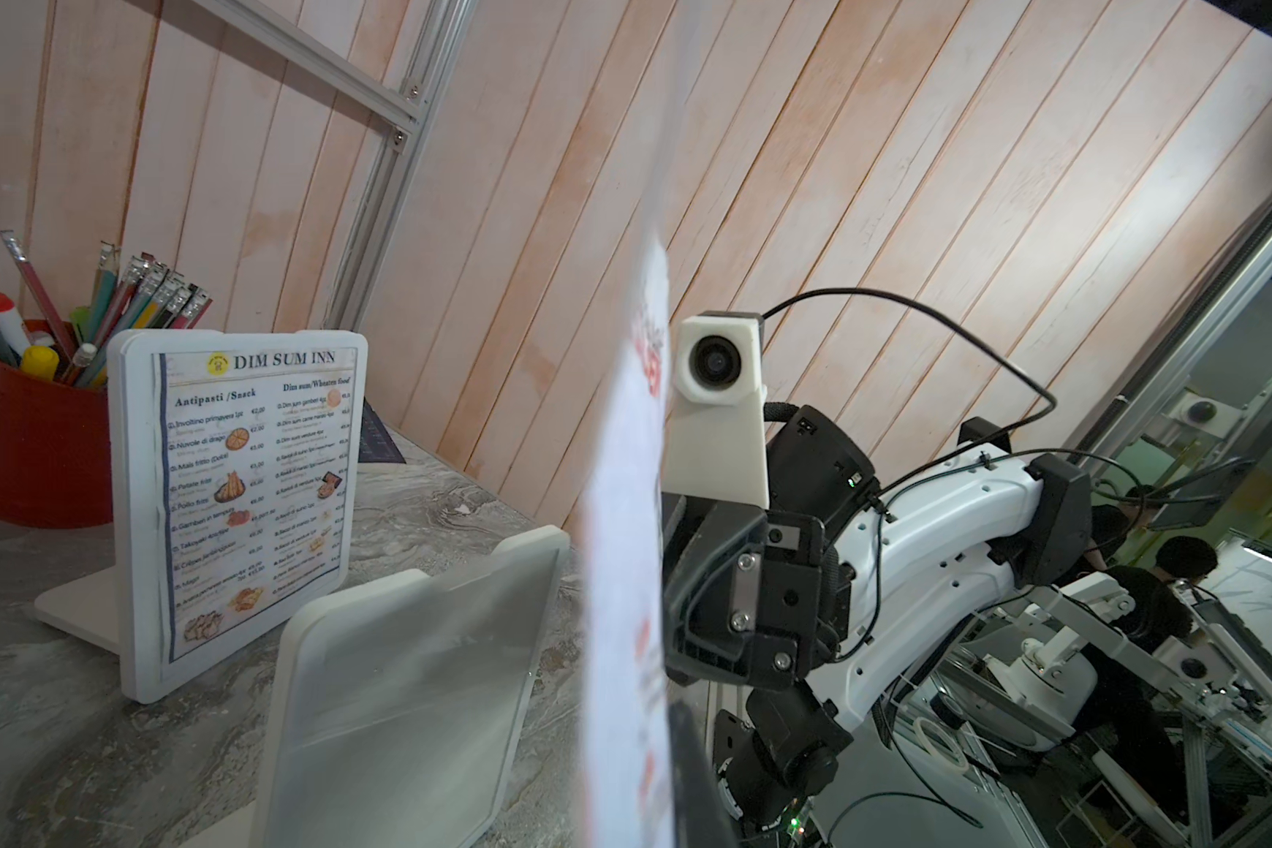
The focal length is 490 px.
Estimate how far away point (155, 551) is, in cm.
28.6
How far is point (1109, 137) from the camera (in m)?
0.594
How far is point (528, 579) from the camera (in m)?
0.283
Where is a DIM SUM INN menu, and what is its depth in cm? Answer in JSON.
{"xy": [256, 484], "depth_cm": 34.0}
